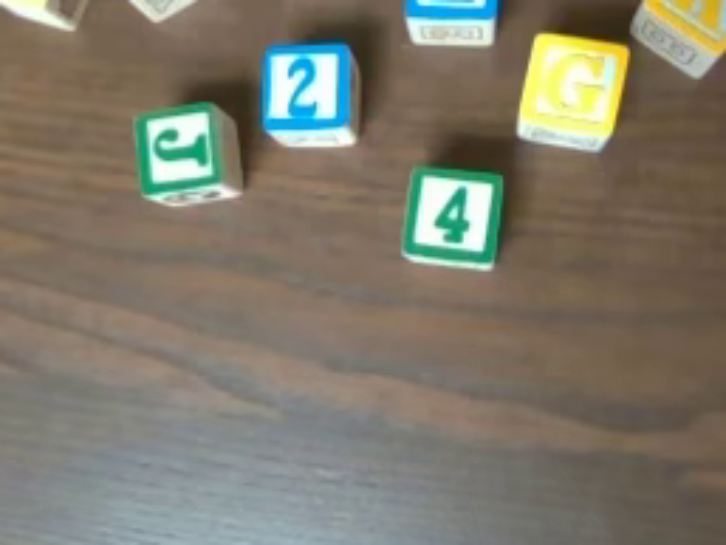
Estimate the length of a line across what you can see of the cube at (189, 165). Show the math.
Actual size ≈ 3.5 cm
Endpoints: (183, 106), (193, 204)
Size in pixels = √((193 − 183)² + (204 − 106)²) = 99 px
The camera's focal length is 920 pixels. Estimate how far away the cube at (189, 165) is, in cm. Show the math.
Depth = focal length × actual size ÷ size in pixels = 920 × 3.5 ÷ 99 = 32.5 cm
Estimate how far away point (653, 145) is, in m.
0.320
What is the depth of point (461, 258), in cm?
30.1
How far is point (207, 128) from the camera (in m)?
0.322
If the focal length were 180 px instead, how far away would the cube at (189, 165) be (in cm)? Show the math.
Depth = focal length × actual size ÷ size in pixels = 180 × 3.5 ÷ 99 = 6.4 cm
